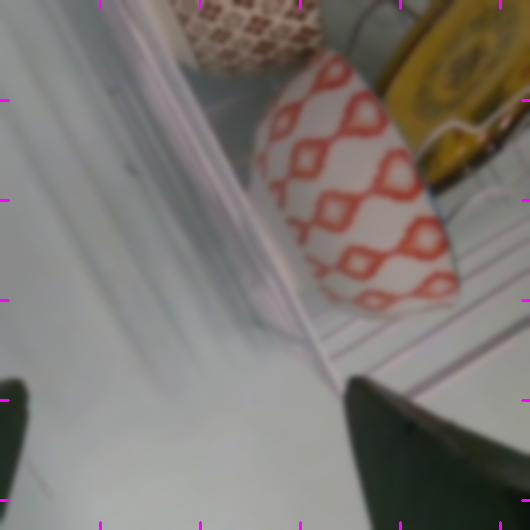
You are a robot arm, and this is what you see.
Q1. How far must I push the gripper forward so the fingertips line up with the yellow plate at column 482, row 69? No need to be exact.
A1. Approximately 176mm.

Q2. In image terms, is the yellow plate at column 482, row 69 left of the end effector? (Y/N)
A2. N

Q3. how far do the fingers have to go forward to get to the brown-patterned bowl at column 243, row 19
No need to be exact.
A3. Roughly 138mm.

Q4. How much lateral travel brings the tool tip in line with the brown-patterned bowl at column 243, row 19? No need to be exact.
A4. Roughly 22mm to the right.

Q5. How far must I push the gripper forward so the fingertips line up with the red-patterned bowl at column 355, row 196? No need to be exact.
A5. Approx. 71mm.

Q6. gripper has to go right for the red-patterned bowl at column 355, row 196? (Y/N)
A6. Y

